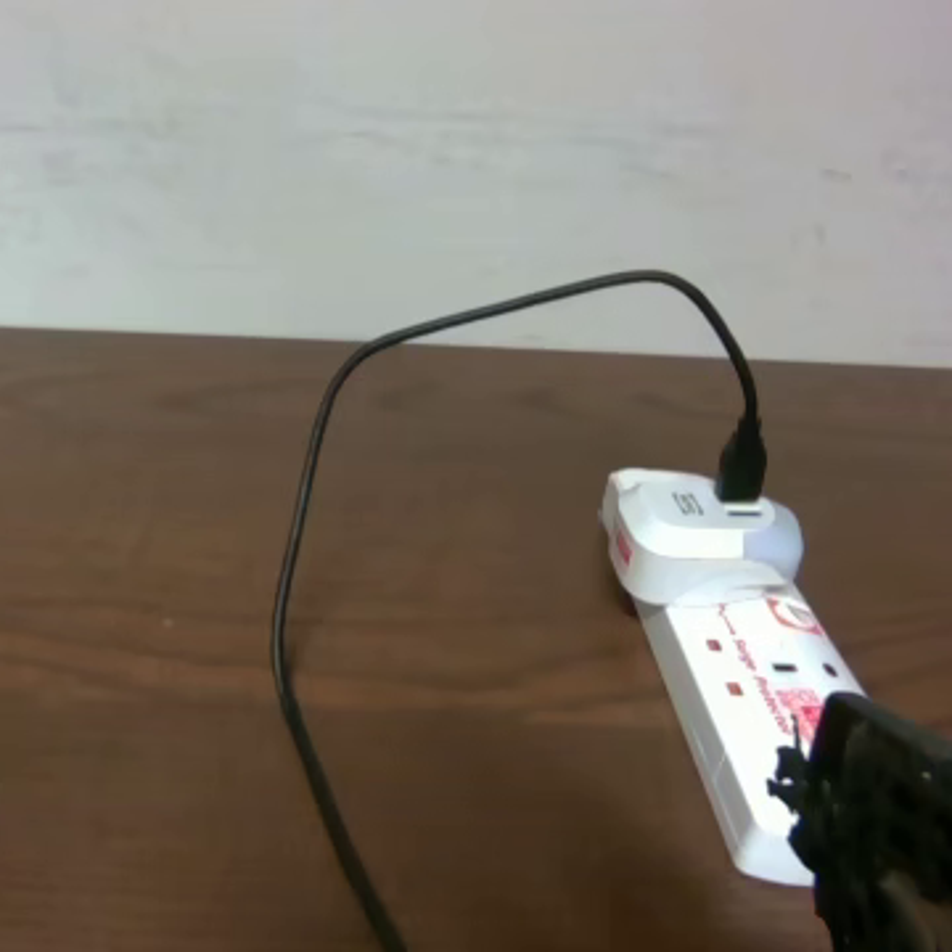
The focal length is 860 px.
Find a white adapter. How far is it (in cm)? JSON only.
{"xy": [702, 551], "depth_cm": 32.8}
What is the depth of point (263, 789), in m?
0.29
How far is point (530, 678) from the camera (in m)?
0.33
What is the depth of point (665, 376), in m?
0.57
